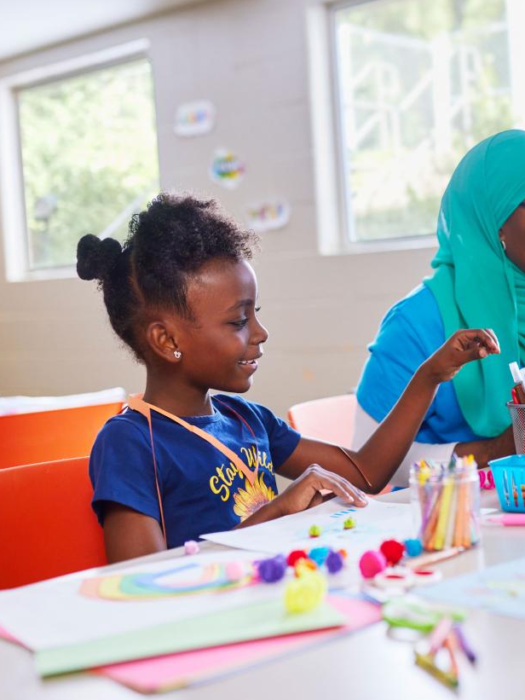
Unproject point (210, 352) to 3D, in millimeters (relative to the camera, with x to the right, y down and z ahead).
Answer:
(-73, 4, 1378)

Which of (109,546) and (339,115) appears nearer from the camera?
(109,546)

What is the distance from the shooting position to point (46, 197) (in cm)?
505

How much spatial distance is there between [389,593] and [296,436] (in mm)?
752

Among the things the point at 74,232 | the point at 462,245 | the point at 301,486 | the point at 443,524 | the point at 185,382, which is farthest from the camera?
the point at 74,232

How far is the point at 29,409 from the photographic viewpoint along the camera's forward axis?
2.61 m

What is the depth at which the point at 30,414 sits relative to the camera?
2.41 m

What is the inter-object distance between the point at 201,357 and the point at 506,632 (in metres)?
0.75

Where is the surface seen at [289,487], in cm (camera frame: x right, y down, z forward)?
(3, 16, 119)

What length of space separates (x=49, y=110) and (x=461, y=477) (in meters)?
4.46

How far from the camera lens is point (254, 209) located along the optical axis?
4022 millimetres

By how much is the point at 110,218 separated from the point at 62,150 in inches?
20.2

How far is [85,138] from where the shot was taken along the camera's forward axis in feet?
16.0

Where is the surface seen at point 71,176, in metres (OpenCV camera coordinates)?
(-0.95, -0.86, 4.93)

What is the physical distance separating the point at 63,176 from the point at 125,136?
476 millimetres

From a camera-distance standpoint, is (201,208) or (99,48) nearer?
(201,208)

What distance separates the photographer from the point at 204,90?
4171mm

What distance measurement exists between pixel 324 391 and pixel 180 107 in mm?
1397

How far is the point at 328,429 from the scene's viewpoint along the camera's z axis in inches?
78.0

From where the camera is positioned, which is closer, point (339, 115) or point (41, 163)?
point (339, 115)

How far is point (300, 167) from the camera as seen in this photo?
389 cm

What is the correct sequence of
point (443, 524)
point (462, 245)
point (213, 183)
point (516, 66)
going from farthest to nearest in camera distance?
1. point (213, 183)
2. point (516, 66)
3. point (462, 245)
4. point (443, 524)

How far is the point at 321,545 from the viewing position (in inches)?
38.7
